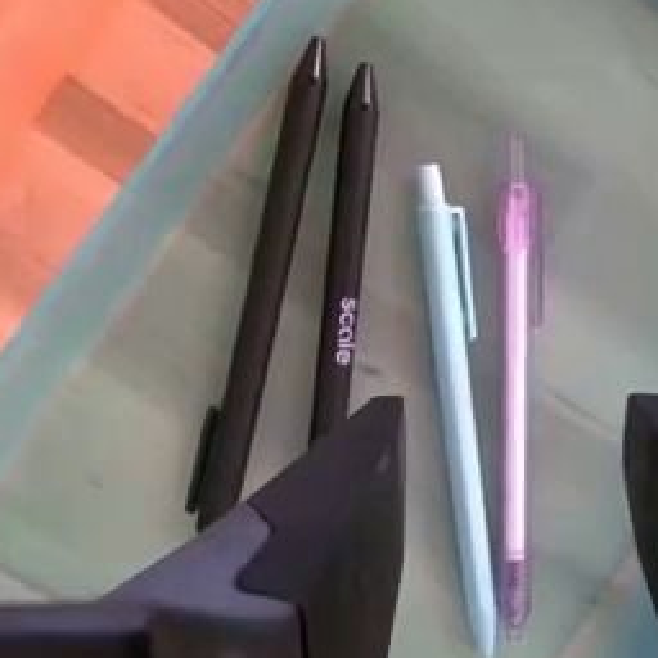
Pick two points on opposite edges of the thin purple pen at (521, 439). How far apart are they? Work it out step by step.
Real size ≈ 14.5 cm
Edges: (519, 140), (523, 625)
Size in the image = √((523 - 519)² + (625 - 140)²) = 485 px
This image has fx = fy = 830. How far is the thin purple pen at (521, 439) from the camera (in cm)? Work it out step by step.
Distance from the camera = focal length × real size / size in the image = 830 × 14.5 / 485 = 24.8 cm
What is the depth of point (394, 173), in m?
0.237
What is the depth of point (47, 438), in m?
0.226
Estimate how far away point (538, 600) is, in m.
0.257
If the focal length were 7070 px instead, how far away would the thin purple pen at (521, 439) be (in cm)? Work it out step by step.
Distance from the camera = focal length × real size / size in the image = 7070 × 14.5 / 485 = 211.4 cm
